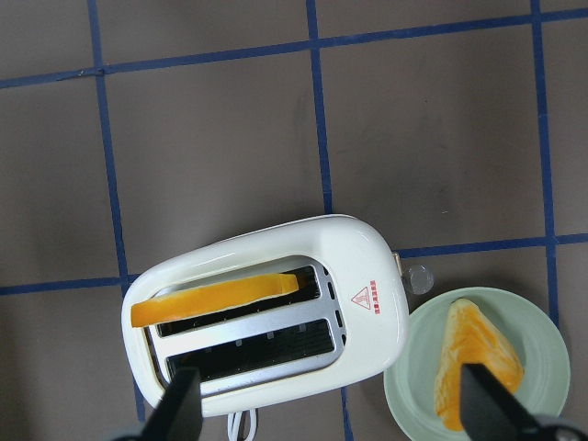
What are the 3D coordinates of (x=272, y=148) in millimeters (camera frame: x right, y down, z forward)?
(-26, -81, 479)

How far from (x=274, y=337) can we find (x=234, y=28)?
1.095ft

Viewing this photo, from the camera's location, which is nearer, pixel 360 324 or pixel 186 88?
pixel 360 324

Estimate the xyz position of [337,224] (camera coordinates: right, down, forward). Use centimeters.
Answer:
(3.2, 0.3, 32.7)

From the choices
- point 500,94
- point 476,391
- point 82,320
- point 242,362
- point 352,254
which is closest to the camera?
point 476,391

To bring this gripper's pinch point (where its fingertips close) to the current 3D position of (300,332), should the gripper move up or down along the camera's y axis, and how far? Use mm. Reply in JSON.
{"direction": "down", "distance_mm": 32}

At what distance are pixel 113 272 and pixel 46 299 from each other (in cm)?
9.1

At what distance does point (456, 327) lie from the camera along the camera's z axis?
450 millimetres

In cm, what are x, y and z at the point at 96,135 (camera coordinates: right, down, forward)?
(-22.7, -9.7, 48.8)

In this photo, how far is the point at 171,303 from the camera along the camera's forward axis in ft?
0.800

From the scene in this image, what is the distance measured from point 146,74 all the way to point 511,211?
433 mm

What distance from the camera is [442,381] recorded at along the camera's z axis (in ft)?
1.494

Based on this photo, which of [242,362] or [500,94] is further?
[500,94]

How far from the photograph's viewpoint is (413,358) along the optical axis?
487 mm

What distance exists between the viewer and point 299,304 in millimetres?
327

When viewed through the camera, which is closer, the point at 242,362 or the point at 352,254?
the point at 352,254

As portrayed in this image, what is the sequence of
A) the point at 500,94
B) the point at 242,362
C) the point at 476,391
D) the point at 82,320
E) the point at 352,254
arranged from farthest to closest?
the point at 82,320, the point at 500,94, the point at 242,362, the point at 352,254, the point at 476,391

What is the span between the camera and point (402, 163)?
1.550 feet

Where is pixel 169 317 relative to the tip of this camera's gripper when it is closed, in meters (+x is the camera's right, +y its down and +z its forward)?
(-0.084, -0.002, 0.085)

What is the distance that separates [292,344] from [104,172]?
0.304 meters

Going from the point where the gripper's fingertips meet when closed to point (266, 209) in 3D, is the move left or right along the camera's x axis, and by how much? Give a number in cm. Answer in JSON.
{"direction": "left", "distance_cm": 4.5}

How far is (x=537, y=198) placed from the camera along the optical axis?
46.8 cm

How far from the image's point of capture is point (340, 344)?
1.066 ft

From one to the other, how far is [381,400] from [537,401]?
0.564 feet

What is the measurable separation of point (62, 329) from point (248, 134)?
0.323 m

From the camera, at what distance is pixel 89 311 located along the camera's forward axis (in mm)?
508

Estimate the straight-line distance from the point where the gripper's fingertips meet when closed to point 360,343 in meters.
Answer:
0.168
